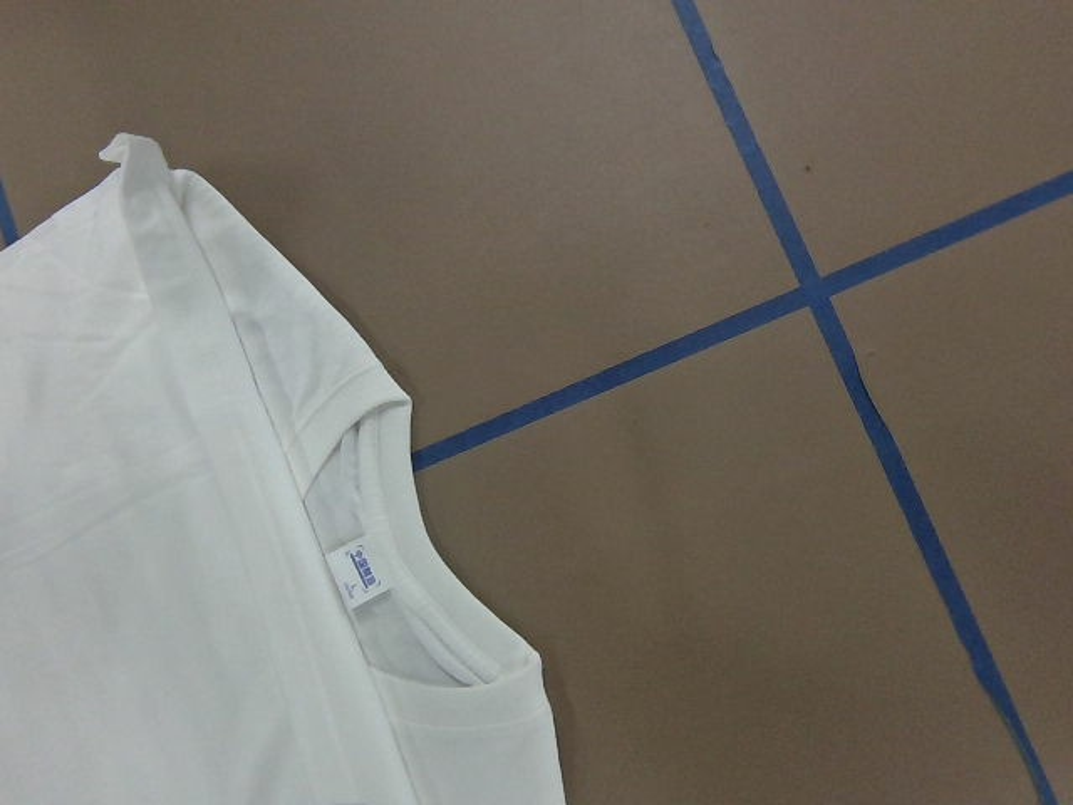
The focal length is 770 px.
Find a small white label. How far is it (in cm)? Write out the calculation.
Pixel: (356, 569)
Edges: (344, 545), (370, 597)
Size in the image = √((370 - 344)² + (597 - 545)²) = 58 px
Actual size ≈ 2.9 cm
Distance = focal length × actual size / size in the image = 770 × 2.9 / 58 = 38.5 cm
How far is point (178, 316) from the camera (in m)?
0.41
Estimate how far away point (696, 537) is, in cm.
37.0
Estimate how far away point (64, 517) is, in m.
0.41
